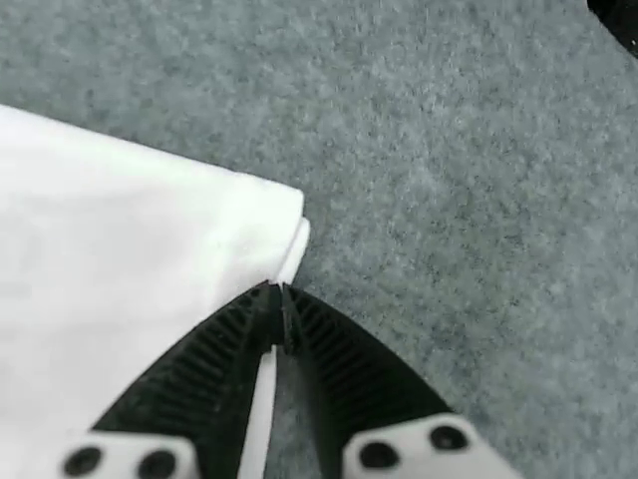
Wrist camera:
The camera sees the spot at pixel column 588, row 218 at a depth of 18.7 cm.
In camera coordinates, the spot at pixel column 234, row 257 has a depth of 13.4 cm.
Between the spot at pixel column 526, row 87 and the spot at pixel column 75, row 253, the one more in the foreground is the spot at pixel column 75, row 253.
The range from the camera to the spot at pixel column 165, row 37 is 13.5 cm.
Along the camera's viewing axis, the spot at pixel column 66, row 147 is 12.1 cm out.
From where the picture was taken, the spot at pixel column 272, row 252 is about 13.6 cm away.
